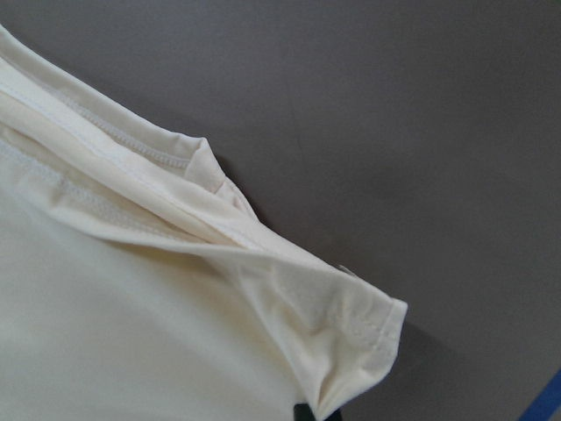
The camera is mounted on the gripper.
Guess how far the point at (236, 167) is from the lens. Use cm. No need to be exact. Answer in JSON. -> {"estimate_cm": 20}
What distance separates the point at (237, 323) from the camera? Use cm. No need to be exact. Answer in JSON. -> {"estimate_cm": 18}
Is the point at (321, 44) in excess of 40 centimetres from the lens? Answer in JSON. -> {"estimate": false}
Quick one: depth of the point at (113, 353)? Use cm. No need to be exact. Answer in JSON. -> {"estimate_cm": 20}
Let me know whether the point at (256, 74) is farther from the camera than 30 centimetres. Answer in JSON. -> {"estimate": false}
